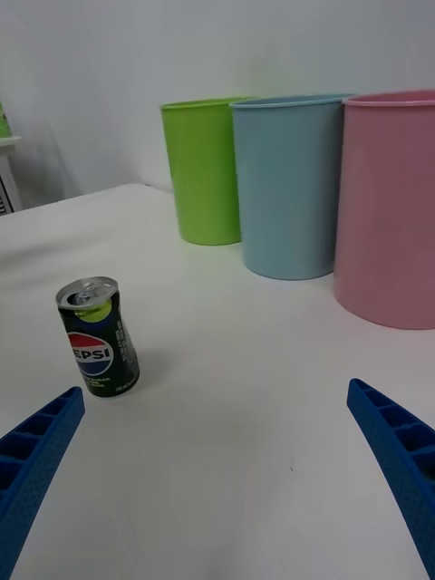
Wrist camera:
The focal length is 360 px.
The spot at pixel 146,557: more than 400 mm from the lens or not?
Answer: no
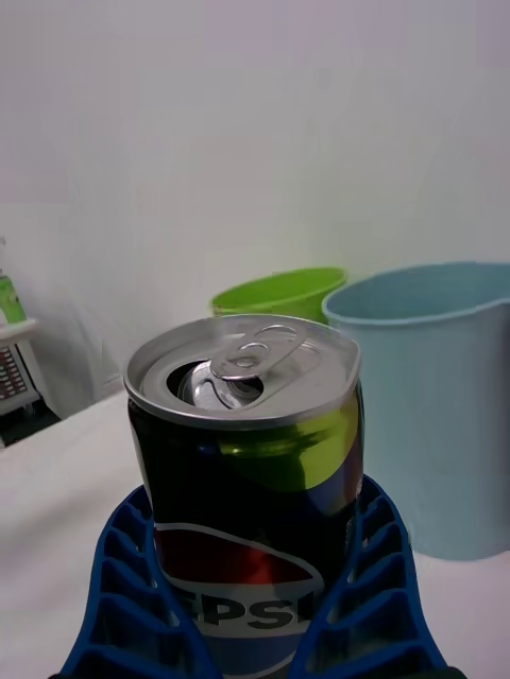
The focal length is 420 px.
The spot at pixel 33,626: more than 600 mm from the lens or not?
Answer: no
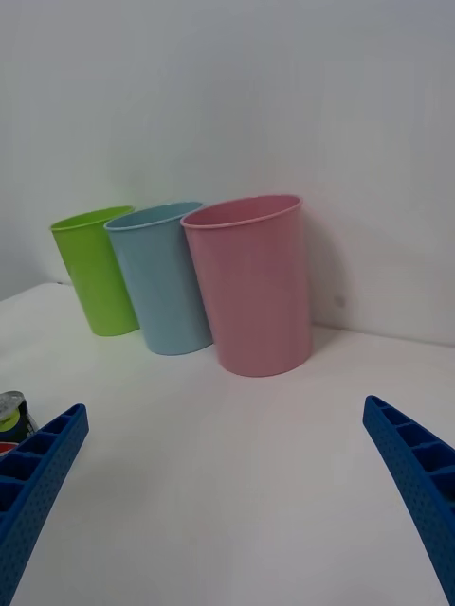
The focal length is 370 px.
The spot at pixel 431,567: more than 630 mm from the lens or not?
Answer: no
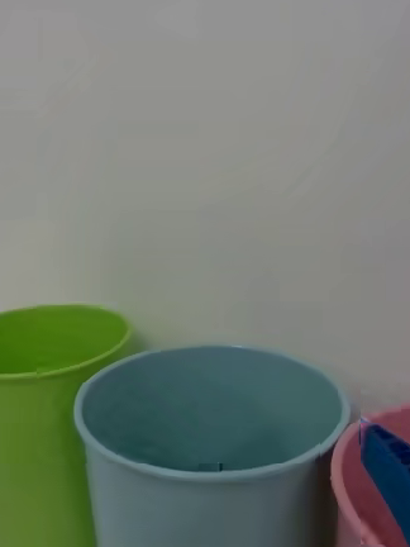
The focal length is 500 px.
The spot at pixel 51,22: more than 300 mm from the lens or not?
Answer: yes
